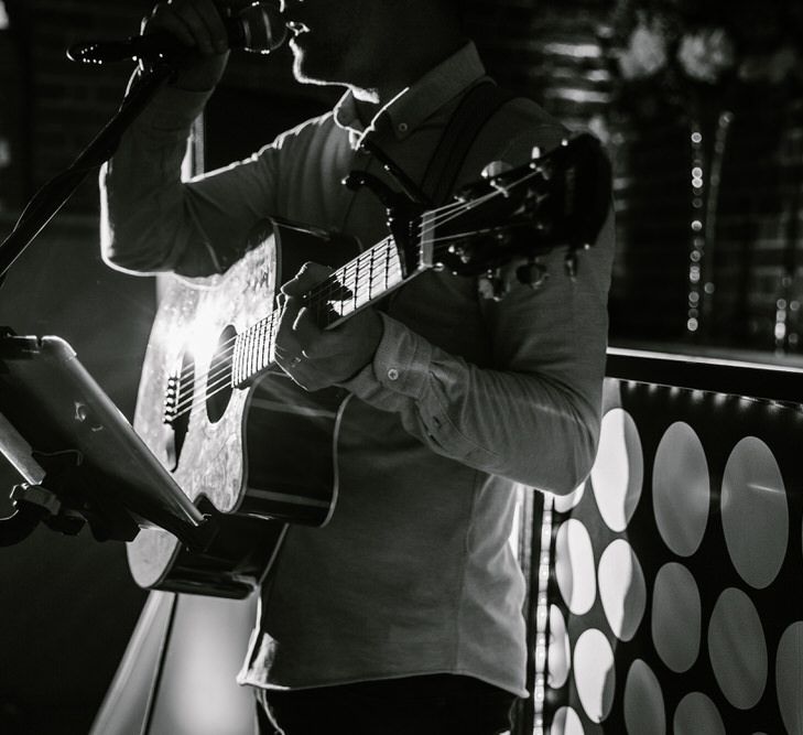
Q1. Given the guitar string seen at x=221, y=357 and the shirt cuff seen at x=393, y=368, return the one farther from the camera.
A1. The guitar string

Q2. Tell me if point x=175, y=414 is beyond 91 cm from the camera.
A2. Yes

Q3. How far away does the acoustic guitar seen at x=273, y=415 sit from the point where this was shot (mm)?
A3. 1878 mm

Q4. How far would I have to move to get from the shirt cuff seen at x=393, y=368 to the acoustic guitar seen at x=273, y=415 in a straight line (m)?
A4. 0.26 m

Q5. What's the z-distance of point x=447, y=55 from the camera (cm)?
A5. 199 cm

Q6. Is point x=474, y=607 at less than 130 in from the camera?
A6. Yes

